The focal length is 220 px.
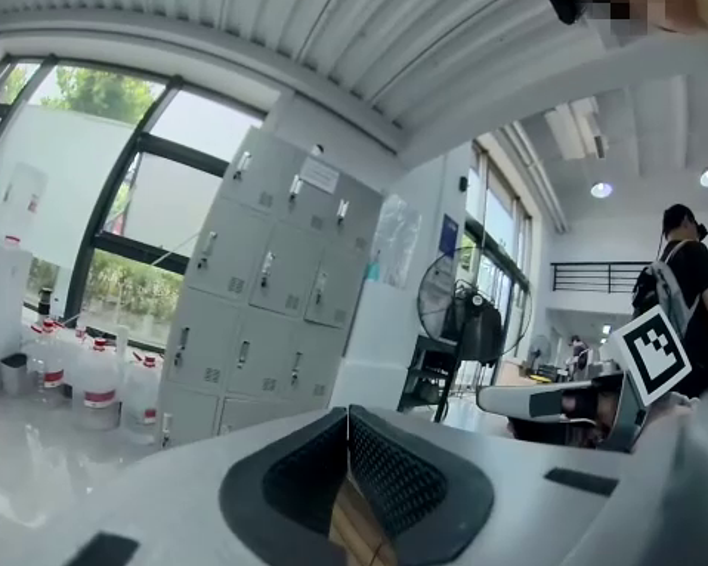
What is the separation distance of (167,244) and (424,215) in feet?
7.861

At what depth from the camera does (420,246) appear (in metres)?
2.270

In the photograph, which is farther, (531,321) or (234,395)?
(531,321)

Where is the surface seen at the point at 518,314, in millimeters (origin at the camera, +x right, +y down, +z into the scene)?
(3723, 651, 4467)

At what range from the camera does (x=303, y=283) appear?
1.152m

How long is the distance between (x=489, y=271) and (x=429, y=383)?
275.0 cm

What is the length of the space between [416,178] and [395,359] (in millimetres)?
1911

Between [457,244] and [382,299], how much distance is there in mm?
1796

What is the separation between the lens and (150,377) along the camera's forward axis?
2.808 feet

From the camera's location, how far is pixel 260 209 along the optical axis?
104.4 centimetres

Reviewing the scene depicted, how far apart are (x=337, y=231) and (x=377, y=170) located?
111.9cm

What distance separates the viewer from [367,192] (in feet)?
4.553

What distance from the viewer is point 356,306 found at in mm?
1336

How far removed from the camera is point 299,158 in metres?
1.152

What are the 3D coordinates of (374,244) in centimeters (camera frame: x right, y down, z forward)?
(13.2, -24.5, 141.8)

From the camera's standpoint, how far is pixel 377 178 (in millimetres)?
2015

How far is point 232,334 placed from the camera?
95.2 centimetres

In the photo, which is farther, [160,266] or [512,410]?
[160,266]

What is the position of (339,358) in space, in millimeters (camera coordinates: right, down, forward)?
(-83, 438, 1250)

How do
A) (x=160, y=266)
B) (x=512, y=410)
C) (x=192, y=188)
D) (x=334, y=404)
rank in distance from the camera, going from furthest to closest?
(x=192, y=188) > (x=160, y=266) > (x=334, y=404) > (x=512, y=410)

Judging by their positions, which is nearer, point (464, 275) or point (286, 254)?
point (286, 254)

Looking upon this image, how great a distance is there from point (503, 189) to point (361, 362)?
5.256m

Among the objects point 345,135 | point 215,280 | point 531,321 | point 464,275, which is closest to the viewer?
point 215,280
